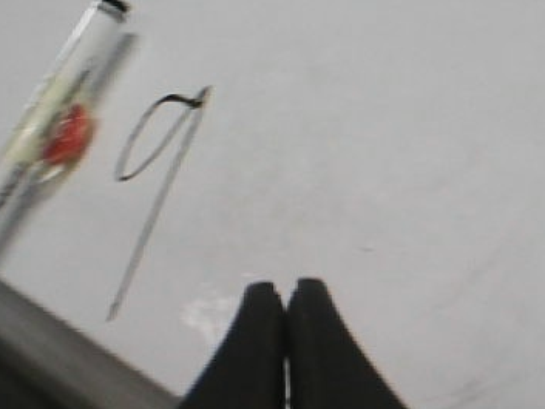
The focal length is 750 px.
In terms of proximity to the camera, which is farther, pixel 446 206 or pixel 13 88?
pixel 13 88

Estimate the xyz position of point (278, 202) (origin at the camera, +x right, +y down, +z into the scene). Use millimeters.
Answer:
(2, -1, 277)

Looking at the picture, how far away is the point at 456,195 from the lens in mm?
241

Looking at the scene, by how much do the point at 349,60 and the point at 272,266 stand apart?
0.268ft

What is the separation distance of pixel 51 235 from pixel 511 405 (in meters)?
0.208

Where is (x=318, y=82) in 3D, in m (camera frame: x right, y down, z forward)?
(0.018, -0.046, 0.285)

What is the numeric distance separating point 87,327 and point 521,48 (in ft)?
0.636

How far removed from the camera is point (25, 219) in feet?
1.149

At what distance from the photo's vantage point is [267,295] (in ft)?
0.348

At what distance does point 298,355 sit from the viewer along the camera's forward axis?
9.0cm

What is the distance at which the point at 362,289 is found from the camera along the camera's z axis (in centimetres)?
24.8

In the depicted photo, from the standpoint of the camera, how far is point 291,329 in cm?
9.7

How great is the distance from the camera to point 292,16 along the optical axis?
30.3cm

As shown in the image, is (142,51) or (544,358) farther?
(142,51)

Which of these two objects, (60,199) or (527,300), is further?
(60,199)

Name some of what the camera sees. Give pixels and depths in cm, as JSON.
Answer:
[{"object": "marker", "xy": [39, 148], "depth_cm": 33.7}]

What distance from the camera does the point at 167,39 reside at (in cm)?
33.9

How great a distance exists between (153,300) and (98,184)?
0.220ft
